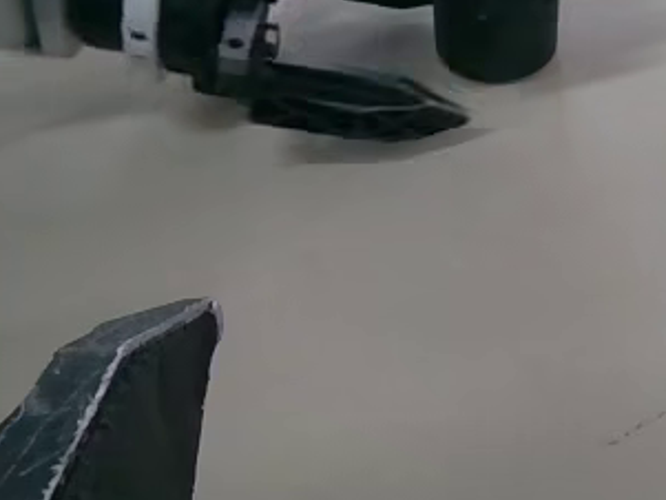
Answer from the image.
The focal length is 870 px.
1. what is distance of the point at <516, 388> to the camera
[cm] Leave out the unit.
23.4
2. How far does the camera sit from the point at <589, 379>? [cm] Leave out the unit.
23.2
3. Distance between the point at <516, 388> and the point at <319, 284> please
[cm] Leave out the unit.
7.0
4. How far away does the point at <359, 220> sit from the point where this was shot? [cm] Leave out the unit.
28.4
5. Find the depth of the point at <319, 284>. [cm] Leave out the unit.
26.9
